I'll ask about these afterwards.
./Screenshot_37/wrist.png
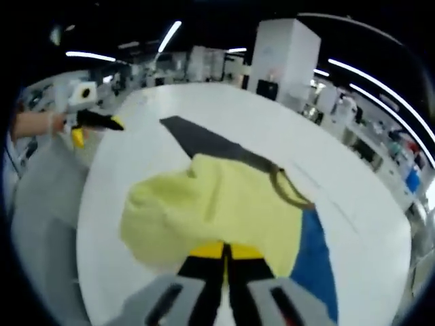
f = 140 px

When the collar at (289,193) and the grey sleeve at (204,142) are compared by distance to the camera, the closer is the collar.
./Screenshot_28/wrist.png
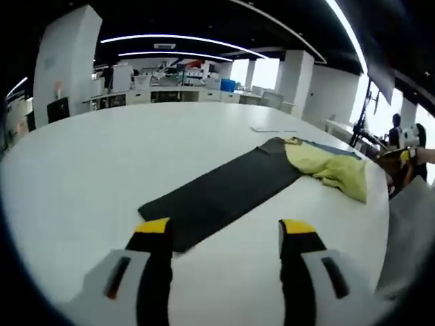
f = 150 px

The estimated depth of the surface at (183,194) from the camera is 21.7cm.
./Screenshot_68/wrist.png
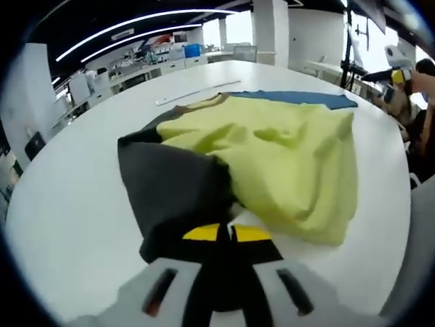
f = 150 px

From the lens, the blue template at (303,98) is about 32.5cm away.
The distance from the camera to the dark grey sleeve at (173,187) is 13.3cm.
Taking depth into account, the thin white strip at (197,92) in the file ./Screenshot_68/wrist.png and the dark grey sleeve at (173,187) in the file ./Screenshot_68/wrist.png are 36.3cm apart.
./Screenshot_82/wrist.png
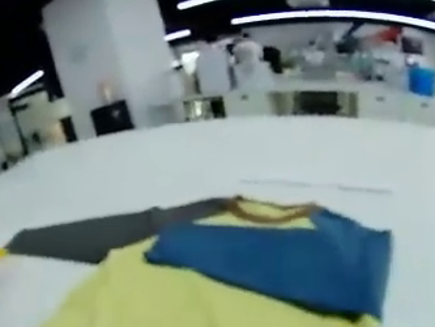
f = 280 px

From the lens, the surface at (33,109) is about 437.2cm away.
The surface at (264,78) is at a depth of 250.5cm.
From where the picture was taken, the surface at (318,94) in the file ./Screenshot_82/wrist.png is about 312.5cm away.
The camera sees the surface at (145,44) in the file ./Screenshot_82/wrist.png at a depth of 292.4cm.
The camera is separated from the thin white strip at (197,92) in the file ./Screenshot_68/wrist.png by 41.1cm.
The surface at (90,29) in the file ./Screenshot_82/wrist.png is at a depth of 251.6cm.
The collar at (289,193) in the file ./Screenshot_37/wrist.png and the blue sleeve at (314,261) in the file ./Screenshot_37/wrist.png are 15.3cm apart.
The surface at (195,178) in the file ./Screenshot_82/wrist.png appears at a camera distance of 57.6cm.
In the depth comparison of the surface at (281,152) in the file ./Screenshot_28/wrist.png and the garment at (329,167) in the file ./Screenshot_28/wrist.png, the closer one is the garment at (329,167) in the file ./Screenshot_28/wrist.png.
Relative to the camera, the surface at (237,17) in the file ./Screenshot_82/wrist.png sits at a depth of 591.0cm.
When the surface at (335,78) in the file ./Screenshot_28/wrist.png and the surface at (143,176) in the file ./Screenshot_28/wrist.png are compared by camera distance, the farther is the surface at (335,78) in the file ./Screenshot_28/wrist.png.
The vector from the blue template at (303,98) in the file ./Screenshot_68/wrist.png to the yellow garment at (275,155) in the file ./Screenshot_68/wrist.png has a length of 32.0cm.
